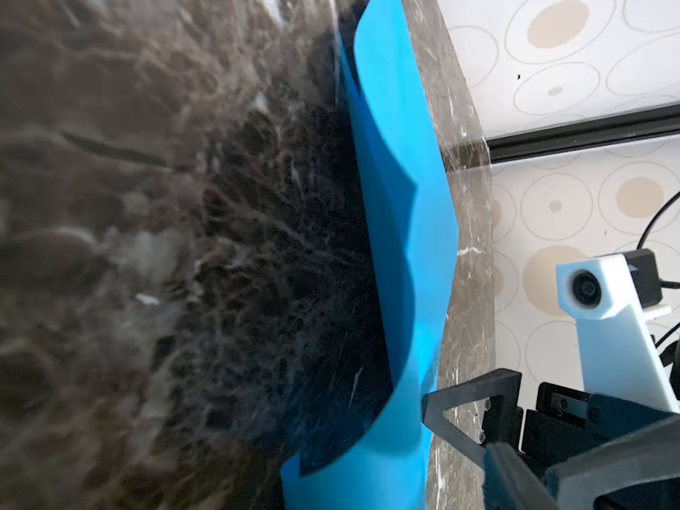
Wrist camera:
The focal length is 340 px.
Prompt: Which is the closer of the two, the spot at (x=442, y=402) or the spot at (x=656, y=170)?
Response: the spot at (x=442, y=402)

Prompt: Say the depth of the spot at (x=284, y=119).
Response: 11.2 cm

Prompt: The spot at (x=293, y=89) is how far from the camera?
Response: 11.6 cm

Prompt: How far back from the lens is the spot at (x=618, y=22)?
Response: 32.2 cm

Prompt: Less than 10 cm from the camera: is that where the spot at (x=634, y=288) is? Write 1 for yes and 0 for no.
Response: 0

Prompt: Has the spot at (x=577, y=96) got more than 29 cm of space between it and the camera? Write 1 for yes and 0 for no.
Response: 1

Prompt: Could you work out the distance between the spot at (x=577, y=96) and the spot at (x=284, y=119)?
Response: 49.6 cm

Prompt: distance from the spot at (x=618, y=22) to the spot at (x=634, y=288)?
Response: 32.8 cm

